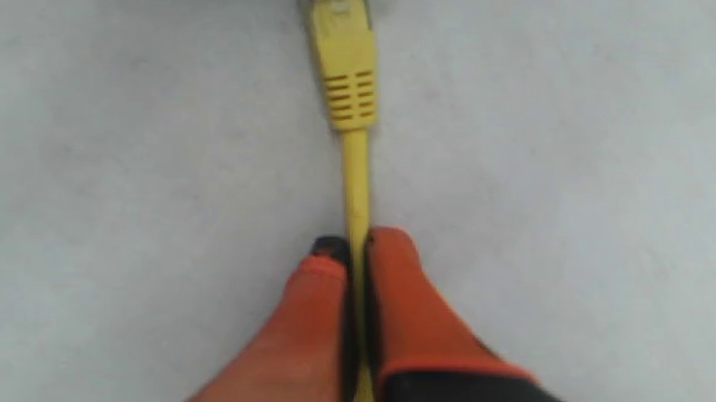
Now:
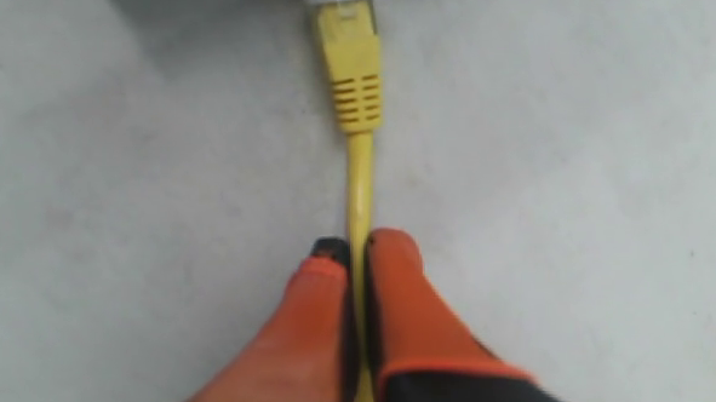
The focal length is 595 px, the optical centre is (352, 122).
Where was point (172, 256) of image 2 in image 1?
[162, 181]
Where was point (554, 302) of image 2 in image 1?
[593, 207]
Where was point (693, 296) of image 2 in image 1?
out of view
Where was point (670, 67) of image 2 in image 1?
out of view
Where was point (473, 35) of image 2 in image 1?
out of view
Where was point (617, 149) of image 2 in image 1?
[657, 30]
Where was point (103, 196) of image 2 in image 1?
[79, 124]
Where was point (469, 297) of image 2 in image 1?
[494, 207]
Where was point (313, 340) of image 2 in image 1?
on the gripper
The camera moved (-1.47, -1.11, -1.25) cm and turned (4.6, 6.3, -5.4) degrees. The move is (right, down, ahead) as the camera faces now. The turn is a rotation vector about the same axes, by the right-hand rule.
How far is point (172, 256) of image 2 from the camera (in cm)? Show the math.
Same point in image 1: (162, 181)
Lens distortion: small
Without the rotation = (162, 181) rotated by (-4.6, -6.3, 5.4) degrees = (77, 211)
Shift in x = 77 - 172 = -95 px
Pixels from centre = 77 - 352 = -275 px
Depth = (focal length × move right - pixels from centre × move ahead) / shift = (595 × (-1.47) - (-275) × (-1.25)) / (-95) = (-874.65 - 343.75) / (-95) = -1218.4 / (-95) = 12.8 cm
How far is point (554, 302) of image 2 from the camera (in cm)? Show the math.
Same point in image 1: (593, 207)
Lens distortion: small
Without the rotation = (593, 207) rotated by (-4.6, -6.3, 5.4) degrees = (512, 271)
Shift in x = 512 - 554 = -42 px
Pixels from centre = 512 - 352 = 160 px
Depth = (focal length × move right - pixels from centre × move ahead) / shift = (595 × (-1.47) - 160 × (-1.25)) / (-42) = (-874.65 - (-200)) / (-42) = -674.65 / (-42) = 16.1 cm
